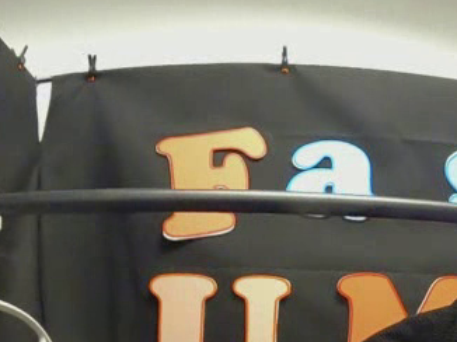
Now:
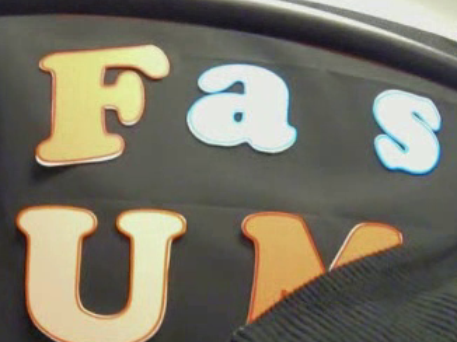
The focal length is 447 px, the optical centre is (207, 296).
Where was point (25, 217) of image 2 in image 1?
[157, 283]
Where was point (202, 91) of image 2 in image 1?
[296, 168]
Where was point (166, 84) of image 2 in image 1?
[265, 163]
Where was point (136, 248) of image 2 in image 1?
[250, 308]
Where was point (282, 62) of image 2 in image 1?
[361, 134]
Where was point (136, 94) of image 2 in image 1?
[241, 173]
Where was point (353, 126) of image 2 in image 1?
[429, 189]
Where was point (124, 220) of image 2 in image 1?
[239, 285]
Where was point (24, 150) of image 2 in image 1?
[152, 226]
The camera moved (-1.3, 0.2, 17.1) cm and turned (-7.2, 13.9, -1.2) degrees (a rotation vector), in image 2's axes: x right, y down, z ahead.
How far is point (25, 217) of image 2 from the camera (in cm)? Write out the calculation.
Match in image 1: (157, 283)
Lens distortion: too large to triangulate
Depth by eye ~ 79.7 cm
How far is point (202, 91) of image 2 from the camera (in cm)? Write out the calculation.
Match in image 1: (296, 168)
Lens distortion: too large to triangulate
Depth by eye ~ 85.8 cm
